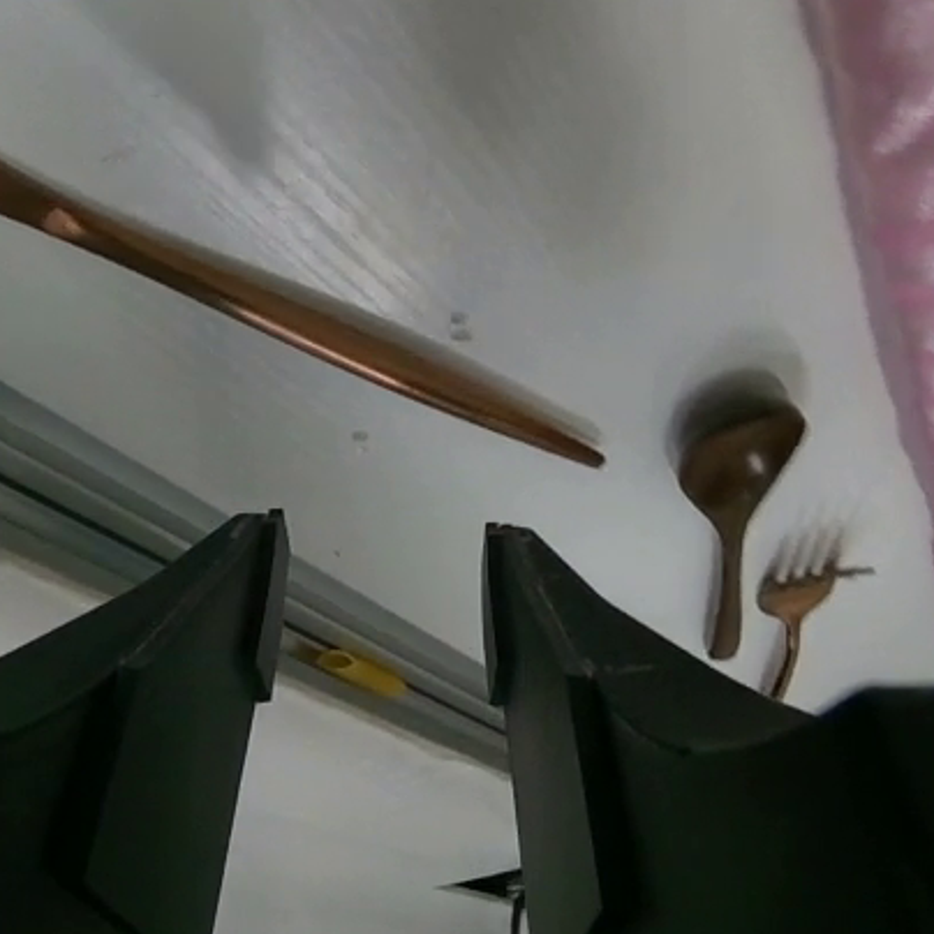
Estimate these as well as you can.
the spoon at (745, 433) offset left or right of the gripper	Right 0.083 m.
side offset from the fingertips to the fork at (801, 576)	Right 0.134 m.
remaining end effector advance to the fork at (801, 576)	0.074 m.
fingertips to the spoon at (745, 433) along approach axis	0.055 m.
